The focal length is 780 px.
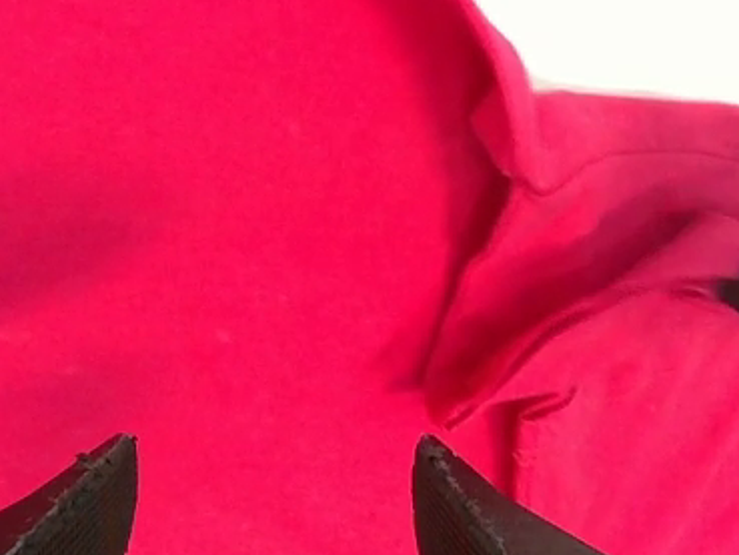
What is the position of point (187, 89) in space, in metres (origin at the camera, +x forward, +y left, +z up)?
(0.206, 0.048, 0.049)

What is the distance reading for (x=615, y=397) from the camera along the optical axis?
0.32 metres

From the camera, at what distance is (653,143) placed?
0.28m

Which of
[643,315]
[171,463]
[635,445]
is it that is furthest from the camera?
[635,445]

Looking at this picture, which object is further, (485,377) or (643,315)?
(643,315)

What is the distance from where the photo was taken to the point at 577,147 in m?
0.26

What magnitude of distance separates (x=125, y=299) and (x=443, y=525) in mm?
128

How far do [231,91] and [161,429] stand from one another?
0.327 feet

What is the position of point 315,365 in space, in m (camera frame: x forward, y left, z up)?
(0.249, 0.018, -0.028)

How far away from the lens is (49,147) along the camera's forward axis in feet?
0.63

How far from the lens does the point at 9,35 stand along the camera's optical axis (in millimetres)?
181

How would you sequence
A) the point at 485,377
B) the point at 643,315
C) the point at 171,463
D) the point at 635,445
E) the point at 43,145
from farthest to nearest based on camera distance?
1. the point at 635,445
2. the point at 643,315
3. the point at 485,377
4. the point at 171,463
5. the point at 43,145

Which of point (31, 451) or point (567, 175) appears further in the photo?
point (567, 175)

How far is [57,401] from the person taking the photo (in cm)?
21.0

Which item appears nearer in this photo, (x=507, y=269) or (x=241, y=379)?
(x=241, y=379)

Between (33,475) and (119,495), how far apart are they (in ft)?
0.34

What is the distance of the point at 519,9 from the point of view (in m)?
0.25

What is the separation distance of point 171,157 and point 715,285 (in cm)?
19.5

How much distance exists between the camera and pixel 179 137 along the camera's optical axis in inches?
8.19

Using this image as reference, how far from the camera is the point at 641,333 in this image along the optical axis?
308 mm

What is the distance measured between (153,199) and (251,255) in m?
0.03

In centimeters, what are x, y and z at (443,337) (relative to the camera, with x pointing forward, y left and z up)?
(26.8, -2.5, -2.1)

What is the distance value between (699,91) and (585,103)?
6.2 centimetres
